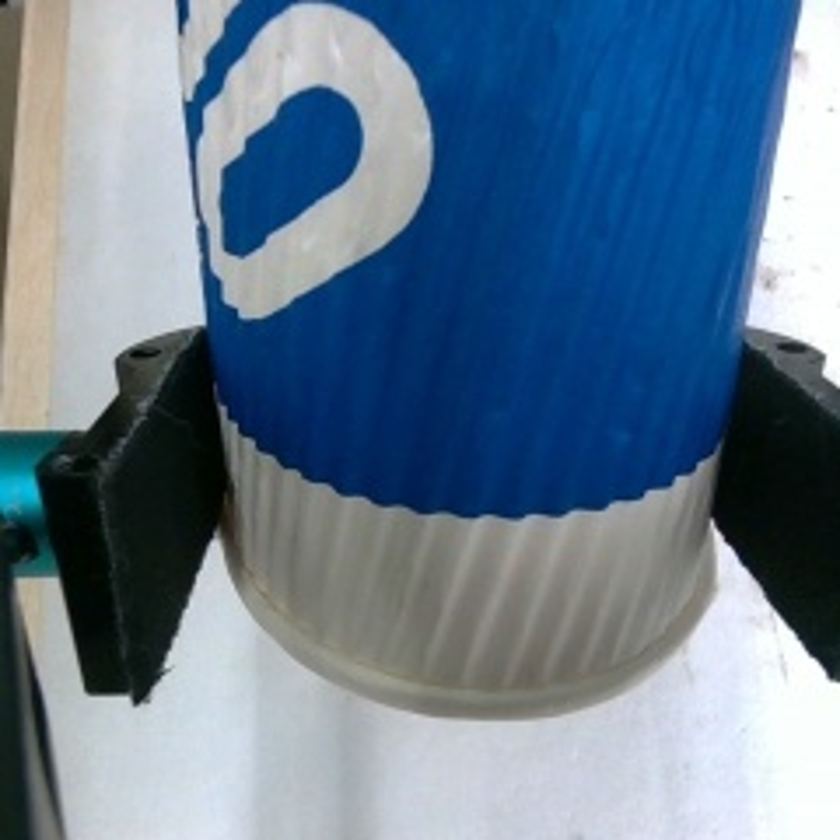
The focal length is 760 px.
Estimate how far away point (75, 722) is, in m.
0.157
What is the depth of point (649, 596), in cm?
8.7
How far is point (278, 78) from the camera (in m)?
0.068
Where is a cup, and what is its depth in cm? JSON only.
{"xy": [481, 264], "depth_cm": 6.8}
